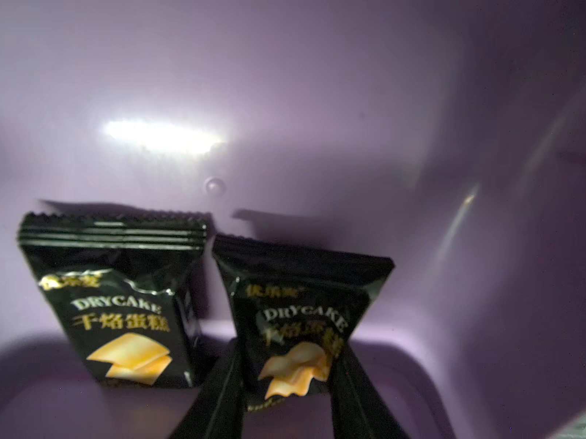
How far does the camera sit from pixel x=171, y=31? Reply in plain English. As far as I can tell, pixel x=171, y=31 is 58 mm from the camera.
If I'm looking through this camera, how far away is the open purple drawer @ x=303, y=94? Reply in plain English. Relative to the camera, the open purple drawer @ x=303, y=94 sits at a depth of 68 mm.
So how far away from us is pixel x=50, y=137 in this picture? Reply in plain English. In this image, the depth of pixel x=50, y=137 is roughly 64 mm.
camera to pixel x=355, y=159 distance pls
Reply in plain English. The z-distance from the camera to pixel x=355, y=159 is 80 mm.
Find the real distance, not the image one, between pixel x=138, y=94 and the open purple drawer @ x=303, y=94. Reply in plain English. The distance of pixel x=138, y=94 from the open purple drawer @ x=303, y=94 is about 44 mm.
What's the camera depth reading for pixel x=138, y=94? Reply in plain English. The depth at pixel x=138, y=94 is 63 mm.
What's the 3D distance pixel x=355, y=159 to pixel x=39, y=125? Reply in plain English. In the real scene, pixel x=355, y=159 and pixel x=39, y=125 are separated by 92 mm, point to point.
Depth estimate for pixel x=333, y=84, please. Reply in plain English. From the lens, pixel x=333, y=84 is about 68 mm away.
